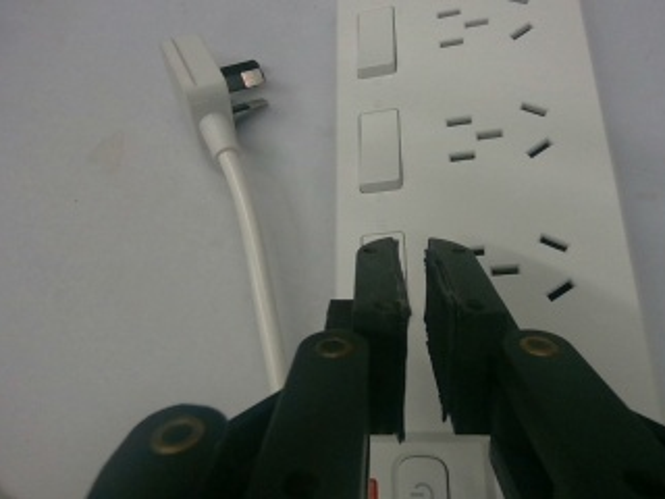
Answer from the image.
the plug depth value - 17 centimeters
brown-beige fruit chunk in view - no
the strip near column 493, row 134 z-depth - 14 centimeters
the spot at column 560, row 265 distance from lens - 12 centimeters
